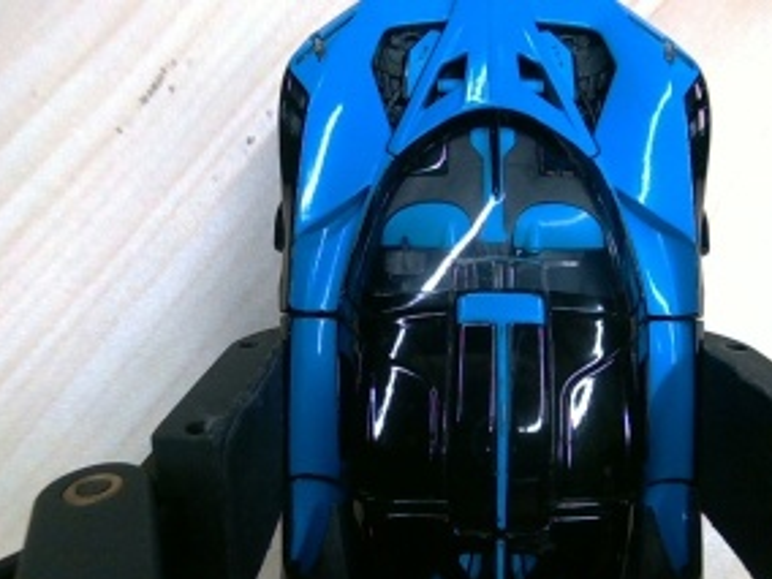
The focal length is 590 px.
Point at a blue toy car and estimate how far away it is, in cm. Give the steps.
Pixel: (493, 229)
Opposite edges: (286, 324), (699, 324)
Size in the image = 699 − 286 = 413 px
Physical size ≈ 5.5 cm
Depth = focal length × physical size / size in the image = 590 × 5.5 / 413 = 7.9 cm
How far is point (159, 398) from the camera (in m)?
0.115
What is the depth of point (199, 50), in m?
0.120
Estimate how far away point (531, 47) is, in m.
0.081
